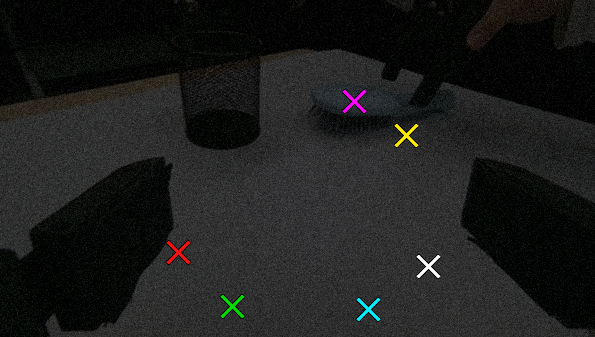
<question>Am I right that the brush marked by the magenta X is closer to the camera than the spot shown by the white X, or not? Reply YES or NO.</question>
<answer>NO</answer>
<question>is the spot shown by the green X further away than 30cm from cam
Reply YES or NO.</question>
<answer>NO</answer>
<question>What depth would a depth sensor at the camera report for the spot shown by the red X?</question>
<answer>about 21cm</answer>
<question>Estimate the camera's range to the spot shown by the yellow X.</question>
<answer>about 38cm</answer>
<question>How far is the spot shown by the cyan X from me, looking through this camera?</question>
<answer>about 19cm</answer>
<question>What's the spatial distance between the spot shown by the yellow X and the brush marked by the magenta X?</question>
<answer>about 8cm</answer>
